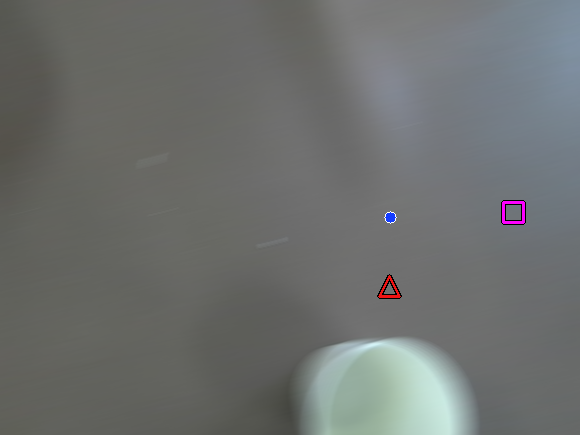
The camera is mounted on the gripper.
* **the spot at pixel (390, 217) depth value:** 13.2 inches
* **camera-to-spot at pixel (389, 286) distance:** 12.8 inches
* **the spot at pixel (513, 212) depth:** 14.0 inches
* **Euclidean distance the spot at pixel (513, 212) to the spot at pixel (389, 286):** 5.1 inches
